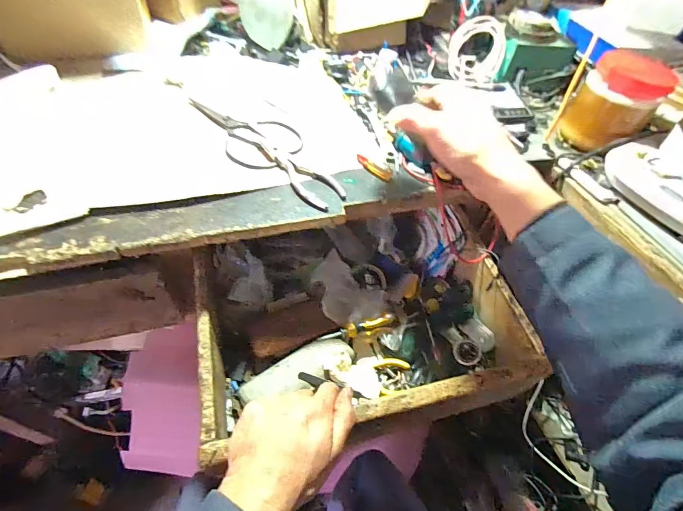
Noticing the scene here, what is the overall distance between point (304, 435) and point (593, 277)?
274 millimetres

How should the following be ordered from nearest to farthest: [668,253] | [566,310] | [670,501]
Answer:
1. [670,501]
2. [566,310]
3. [668,253]

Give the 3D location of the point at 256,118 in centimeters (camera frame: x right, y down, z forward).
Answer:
(-12.2, -19.6, 53.1)

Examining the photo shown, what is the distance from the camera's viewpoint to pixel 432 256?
1.919 ft

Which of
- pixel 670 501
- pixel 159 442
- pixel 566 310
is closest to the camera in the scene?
pixel 670 501

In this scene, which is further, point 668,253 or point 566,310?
point 668,253

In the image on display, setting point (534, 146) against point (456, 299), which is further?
point (456, 299)

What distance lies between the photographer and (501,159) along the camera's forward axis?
31.5cm

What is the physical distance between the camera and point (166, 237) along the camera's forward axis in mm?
395

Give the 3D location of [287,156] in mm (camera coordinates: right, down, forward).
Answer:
(-69, -127, 475)

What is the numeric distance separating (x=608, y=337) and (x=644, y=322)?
25mm

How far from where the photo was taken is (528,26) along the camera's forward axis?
0.56 m

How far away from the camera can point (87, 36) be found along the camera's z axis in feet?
1.95

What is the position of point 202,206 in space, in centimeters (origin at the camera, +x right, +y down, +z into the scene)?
(-16.2, -5.7, 43.0)

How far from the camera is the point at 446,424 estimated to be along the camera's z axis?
2.837 feet

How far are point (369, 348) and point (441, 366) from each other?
4.16 inches

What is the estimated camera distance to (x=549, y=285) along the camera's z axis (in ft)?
0.97

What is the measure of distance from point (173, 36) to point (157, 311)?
0.49m

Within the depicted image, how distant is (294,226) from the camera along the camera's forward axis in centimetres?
43.1

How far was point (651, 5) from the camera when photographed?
60.7cm

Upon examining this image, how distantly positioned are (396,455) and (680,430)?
70.5 cm

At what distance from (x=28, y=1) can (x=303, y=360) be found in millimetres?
634

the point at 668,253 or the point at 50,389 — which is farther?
the point at 50,389
